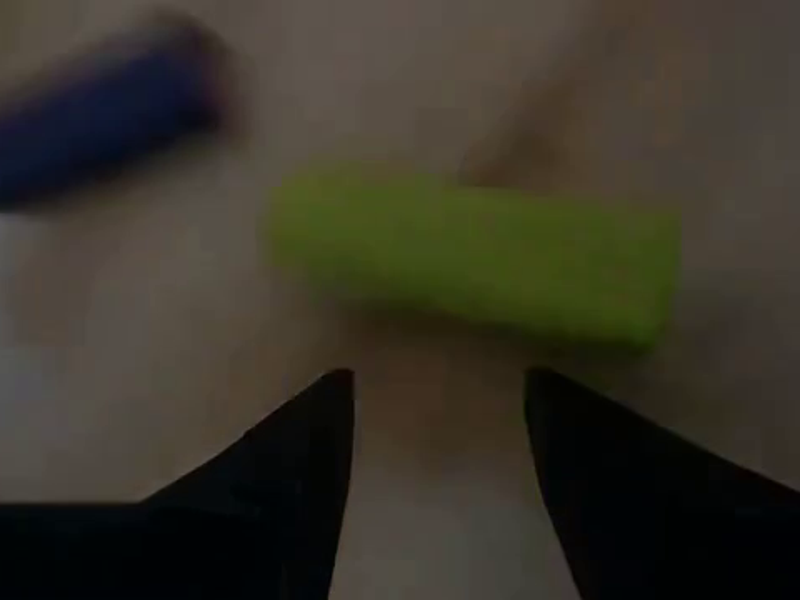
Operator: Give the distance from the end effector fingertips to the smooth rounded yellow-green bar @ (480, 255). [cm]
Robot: Something like 3.0 cm.
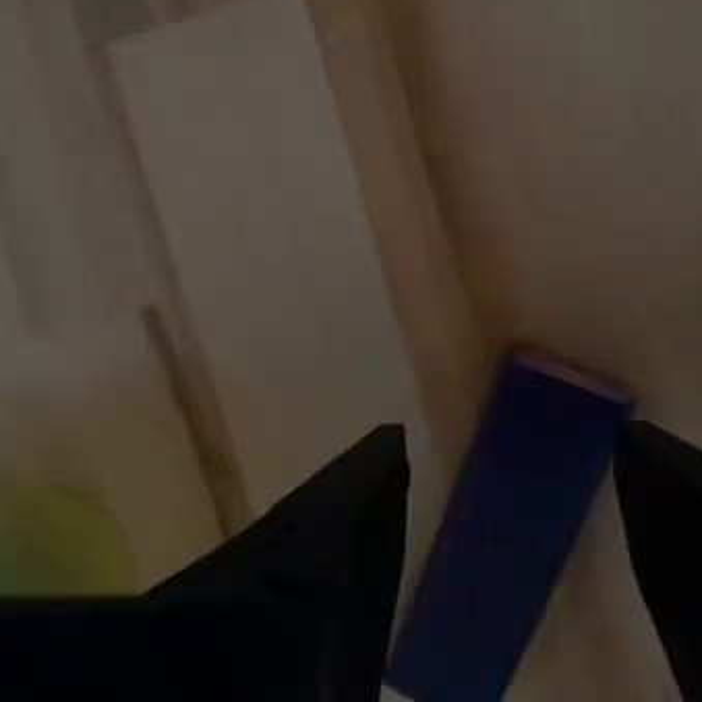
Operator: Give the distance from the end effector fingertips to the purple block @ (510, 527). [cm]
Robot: Something like 2.3 cm.
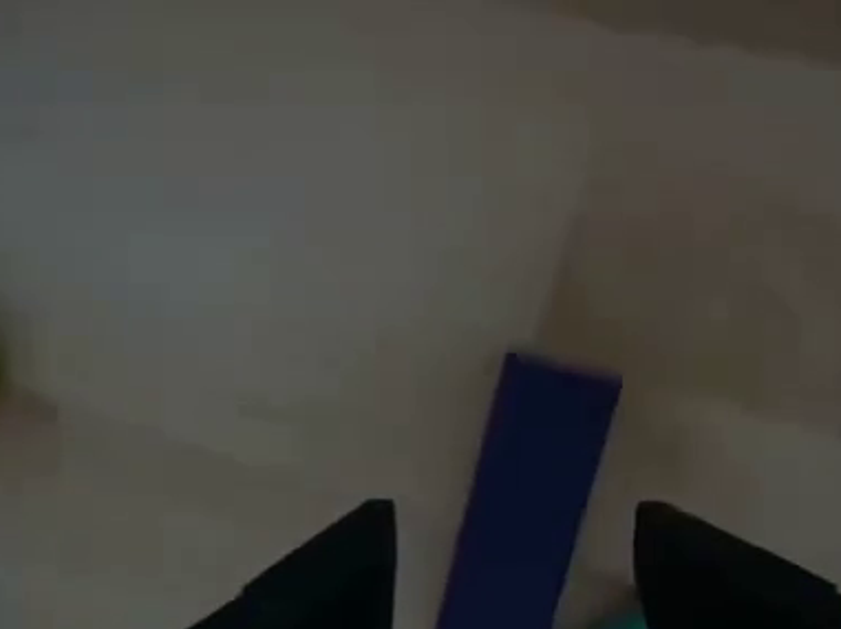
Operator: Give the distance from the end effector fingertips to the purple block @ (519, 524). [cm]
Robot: Something like 4.2 cm.
